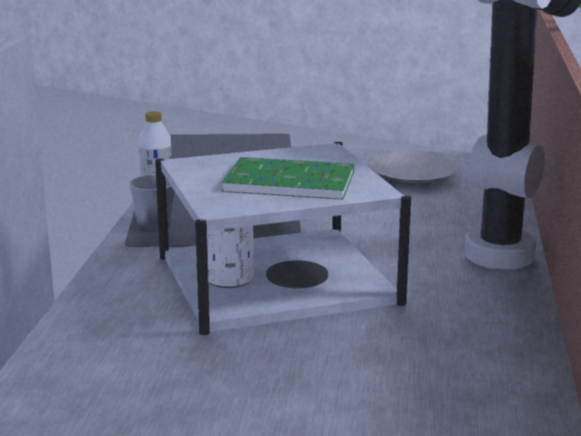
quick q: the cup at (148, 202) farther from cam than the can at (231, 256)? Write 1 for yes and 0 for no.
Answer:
1
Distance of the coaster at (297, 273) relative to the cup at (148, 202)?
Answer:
1 ft
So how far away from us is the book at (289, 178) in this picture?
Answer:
5 ft
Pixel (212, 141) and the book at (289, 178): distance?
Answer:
3 ft
